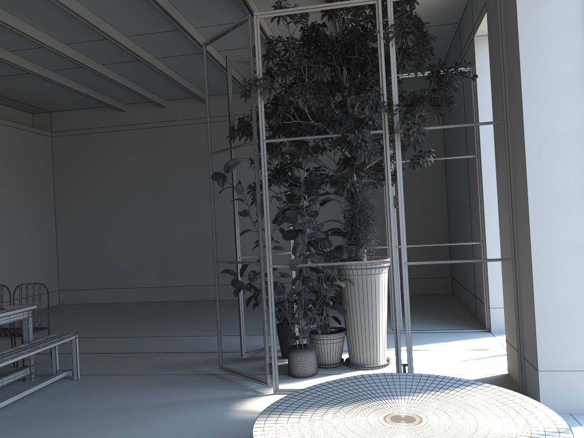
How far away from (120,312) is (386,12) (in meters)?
7.54

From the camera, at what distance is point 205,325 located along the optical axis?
7918 millimetres

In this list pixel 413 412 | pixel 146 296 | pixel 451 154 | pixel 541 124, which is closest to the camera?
pixel 413 412

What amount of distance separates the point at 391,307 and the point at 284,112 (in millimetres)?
3352

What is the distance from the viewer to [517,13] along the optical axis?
12.4 ft

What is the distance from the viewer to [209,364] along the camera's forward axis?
221 inches

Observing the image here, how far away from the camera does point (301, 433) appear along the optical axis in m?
2.71

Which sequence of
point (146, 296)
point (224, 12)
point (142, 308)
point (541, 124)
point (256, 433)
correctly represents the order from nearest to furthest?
1. point (256, 433)
2. point (541, 124)
3. point (224, 12)
4. point (142, 308)
5. point (146, 296)

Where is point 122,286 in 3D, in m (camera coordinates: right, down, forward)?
(-3.70, 1.48, 11.06)

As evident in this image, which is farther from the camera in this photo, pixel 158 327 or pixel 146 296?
pixel 146 296

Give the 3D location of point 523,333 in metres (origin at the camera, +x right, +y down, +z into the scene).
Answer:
(1.88, 0.93, 4.11)

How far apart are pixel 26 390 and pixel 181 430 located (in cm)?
186

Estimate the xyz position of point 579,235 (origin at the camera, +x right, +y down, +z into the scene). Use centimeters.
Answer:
(211, 12, 371)

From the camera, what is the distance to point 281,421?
114 inches

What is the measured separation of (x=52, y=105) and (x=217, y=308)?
7.89 meters

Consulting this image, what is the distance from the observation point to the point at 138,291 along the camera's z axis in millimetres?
10999

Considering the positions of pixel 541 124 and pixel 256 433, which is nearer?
pixel 256 433

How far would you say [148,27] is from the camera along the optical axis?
6.99 m

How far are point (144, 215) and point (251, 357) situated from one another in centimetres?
609

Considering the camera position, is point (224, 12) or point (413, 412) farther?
point (224, 12)

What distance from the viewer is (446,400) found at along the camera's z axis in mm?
3100

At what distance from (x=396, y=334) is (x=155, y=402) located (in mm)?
2189

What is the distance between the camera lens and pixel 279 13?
14.8 ft
